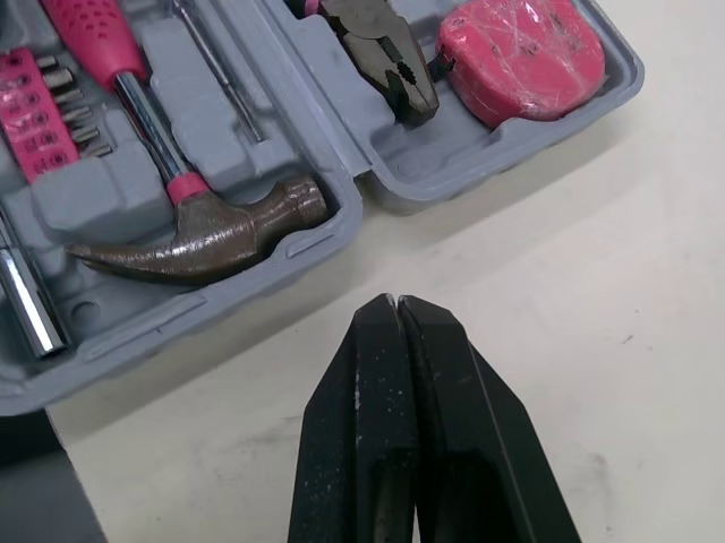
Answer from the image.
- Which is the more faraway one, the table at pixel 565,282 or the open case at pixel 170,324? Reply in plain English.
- In this photo, of the table at pixel 565,282 and the open case at pixel 170,324, the more distant one is the table.
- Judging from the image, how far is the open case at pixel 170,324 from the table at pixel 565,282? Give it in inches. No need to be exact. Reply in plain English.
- The 3D distance between the open case at pixel 170,324 and the table at pixel 565,282 comes to 6 inches.
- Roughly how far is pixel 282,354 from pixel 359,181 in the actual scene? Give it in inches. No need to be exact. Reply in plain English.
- The segment joining pixel 282,354 and pixel 359,181 has a length of 3 inches.
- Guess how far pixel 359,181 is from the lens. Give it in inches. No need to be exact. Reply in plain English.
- Pixel 359,181 is at a depth of 6 inches.
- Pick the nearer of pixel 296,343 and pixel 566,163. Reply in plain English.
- Between pixel 296,343 and pixel 566,163, the one more in the foreground is pixel 296,343.
